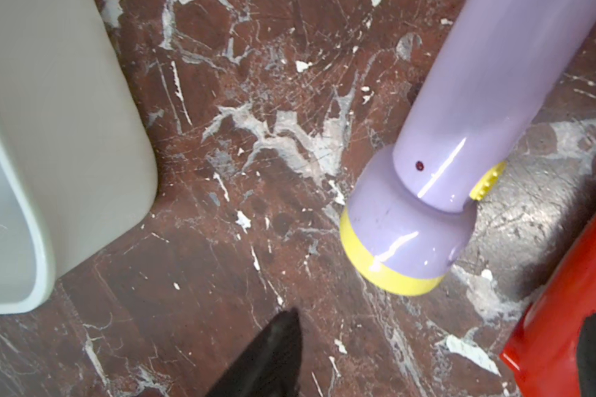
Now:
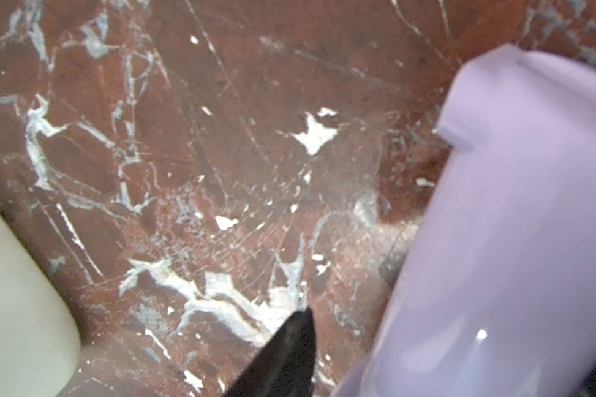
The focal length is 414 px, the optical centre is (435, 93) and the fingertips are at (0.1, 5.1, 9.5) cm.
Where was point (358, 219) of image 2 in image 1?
[399, 54]
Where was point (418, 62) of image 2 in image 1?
out of view
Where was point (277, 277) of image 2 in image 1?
[332, 110]
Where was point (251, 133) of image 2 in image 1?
out of view
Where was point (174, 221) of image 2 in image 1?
[264, 68]
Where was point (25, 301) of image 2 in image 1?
[129, 136]
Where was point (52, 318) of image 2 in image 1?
[145, 157]
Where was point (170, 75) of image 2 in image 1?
out of view
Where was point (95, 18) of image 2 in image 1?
out of view
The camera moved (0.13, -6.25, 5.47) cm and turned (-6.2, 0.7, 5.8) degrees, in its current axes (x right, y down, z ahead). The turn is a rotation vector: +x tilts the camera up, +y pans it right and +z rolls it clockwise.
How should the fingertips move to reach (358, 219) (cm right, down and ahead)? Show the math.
Same point in image 1: (399, 54)
Lens distortion: small
Without the rotation = (399, 54) rotated by (6.2, -0.7, -5.8) degrees = (387, 12)
Parallax in y = 12 - 219 = -207 px
Pixels from centre = 12 - 93 = -81 px
Depth = (focal length * move down - pixels from centre * move ahead) / parallax = (414 * (-6.25) - (-81) * 5.47) / (-207) = (-2587.5 - (-443.07)) / (-207) = -2144.43 / (-207) = 10.4 cm
Right of the camera ≈ -1.9 cm
Down from the camera ≈ 2.9 cm
From the fingertips = (right, down, depth) - fingertips = (-1.9, 2.9, 10.4) - (0.1, 5.1, 9.5) = (-2.0, -2.2, 0.9) cm
Between the fingers? no
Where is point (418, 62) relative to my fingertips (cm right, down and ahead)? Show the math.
Same point in image 1: out of view, so can't triangulate
Depth ≈ 8.8 cm
Right of the camera = (x - centre x) * depth / focal length = (418 - 435) * 8.8 / 414 = -0.4 cm
Down from the camera = (y - centre y) * depth / focal length = (62 - 93) * 8.8 / 414 = -0.7 cm
From the fingertips = (right, down, depth) - fingertips = (-0.4, -0.7, 8.8) - (0.1, 5.1, 9.5) = (-0.5, -5.8, -0.7) cm
Between the fingers? no
